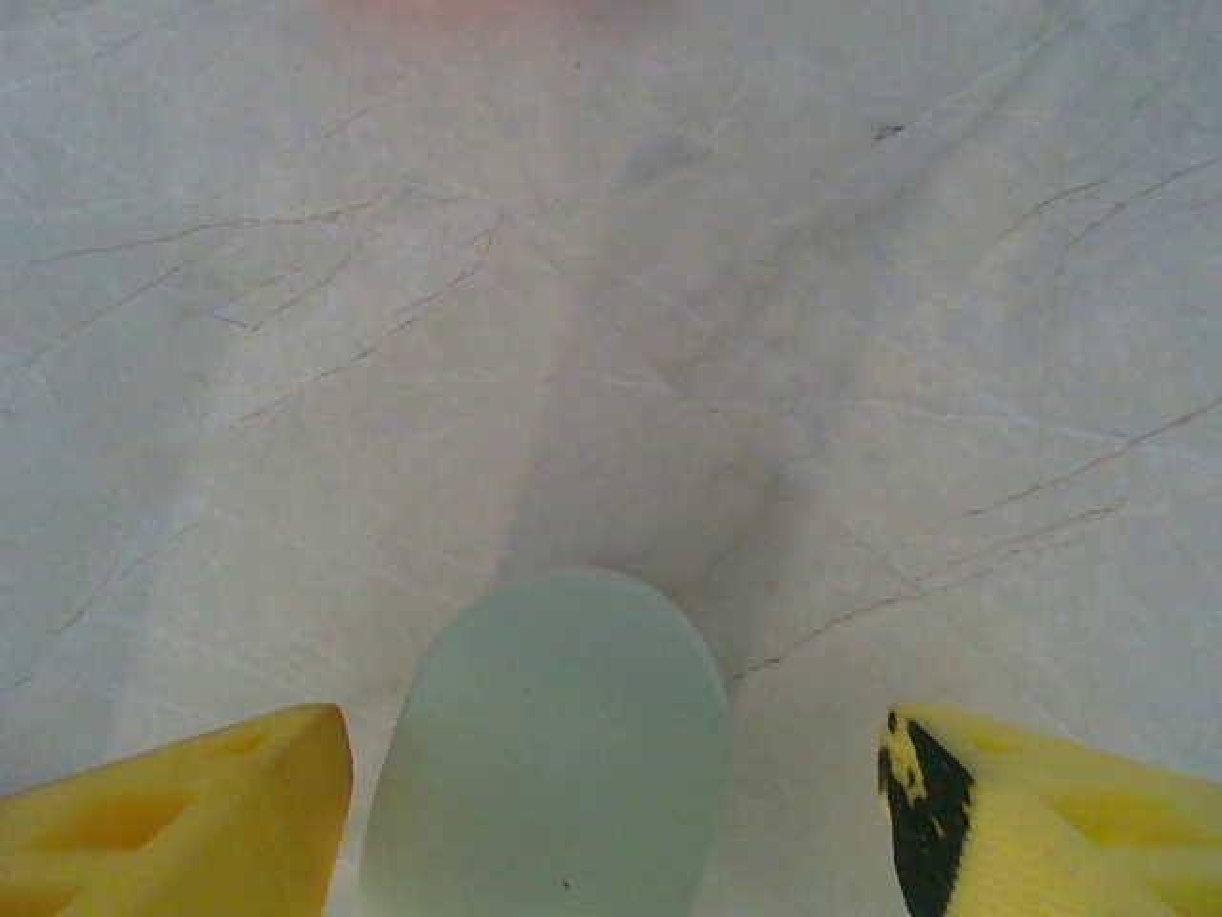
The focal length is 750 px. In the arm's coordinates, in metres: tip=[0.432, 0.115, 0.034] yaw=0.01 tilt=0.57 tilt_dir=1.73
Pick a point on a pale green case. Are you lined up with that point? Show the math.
Pale green case: pixel (545, 746)
Going straight down, the gripper lands at: (614, 744)
Offset right in the image ≈ -0.007 m
Offset up in the image ≈ 0.001 m
Image right, in the arm's axes = (cos(yaw), sin(yaw)) = (cos(0.01), sin(0.01)) = (1.000, 0.010)
Image up, in the arm's axes = (-sin(yaw), cos(yaw)) = (-0.010, 1.000)
Move = offset right * image right + offset up * image up = -0.007 * (1.000, 0.010) + 0.001 * (-0.010, 1.000) = (-0.007, 0.001) m
Target = tip + move = (0.432, 0.115) + (-0.007, 0.001) = (0.425, 0.116) m
Distance to move = sqrt((-0.007)^2 + 0.001^2) = 0.007 m
Lined up (within 0.02 m)? 0.007 < 0.02, so yes
